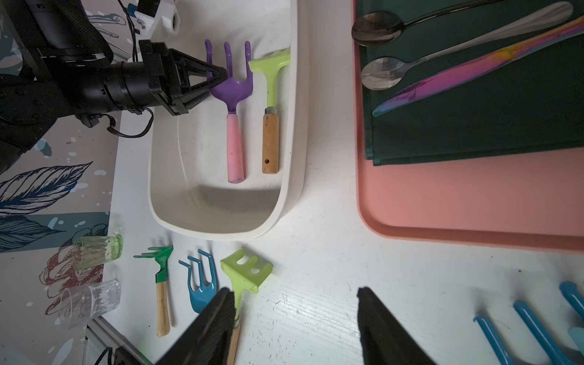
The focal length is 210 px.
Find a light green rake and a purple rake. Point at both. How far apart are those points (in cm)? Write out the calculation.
Light green rake: at (270, 95), depth: about 30.1 cm
Purple rake: at (234, 142), depth: about 32.9 cm
Difference in the image plane: about 8.5 cm
Depth difference = 32.9 - 30.1 = 2.8 cm
Total distance = sqrt(difference in the image plane^2 + depth difference^2) = sqrt(8.5^2 + 2.8^2) = 8.9 cm
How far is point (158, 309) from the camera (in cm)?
39.6
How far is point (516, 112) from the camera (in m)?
0.174
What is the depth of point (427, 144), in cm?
20.0
